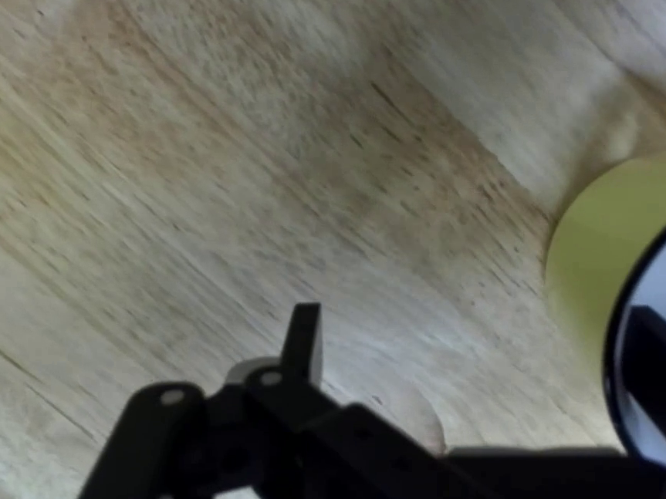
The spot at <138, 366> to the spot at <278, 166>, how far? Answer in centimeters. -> About 10.4 cm.
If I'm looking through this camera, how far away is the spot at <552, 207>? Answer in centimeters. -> About 20.8 cm.
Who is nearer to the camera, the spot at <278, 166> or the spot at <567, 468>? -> The spot at <567, 468>.
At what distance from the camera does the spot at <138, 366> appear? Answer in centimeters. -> About 24.3 cm.
